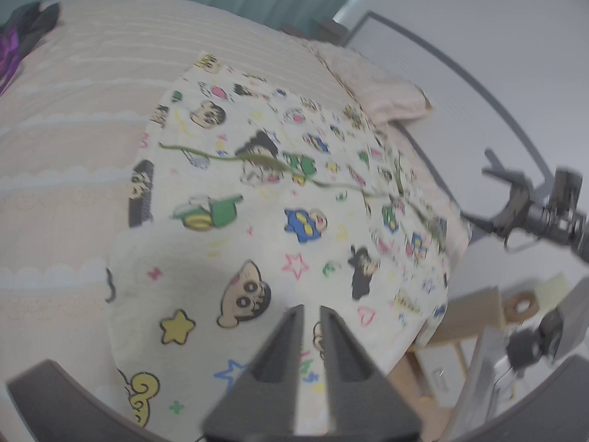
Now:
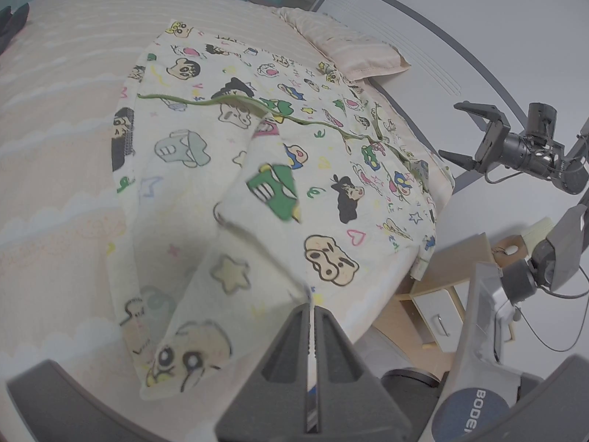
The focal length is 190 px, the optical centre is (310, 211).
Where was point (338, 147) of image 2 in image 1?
[358, 212]
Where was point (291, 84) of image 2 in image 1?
[317, 133]
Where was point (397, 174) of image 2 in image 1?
[414, 235]
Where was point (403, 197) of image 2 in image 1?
[418, 262]
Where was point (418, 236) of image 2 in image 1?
[429, 307]
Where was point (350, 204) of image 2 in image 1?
[364, 279]
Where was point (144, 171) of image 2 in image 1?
[160, 243]
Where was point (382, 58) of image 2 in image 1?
[407, 100]
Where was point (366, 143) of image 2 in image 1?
[386, 201]
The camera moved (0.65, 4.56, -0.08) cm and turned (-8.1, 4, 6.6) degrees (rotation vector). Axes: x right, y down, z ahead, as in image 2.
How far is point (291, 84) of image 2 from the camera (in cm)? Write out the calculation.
In image 1: (317, 133)
Lens distortion: too large to triangulate
Depth by eye ≈ 29.7 cm
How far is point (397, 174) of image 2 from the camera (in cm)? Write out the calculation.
In image 1: (414, 235)
Lens distortion: too large to triangulate
Depth by eye ≈ 33.4 cm
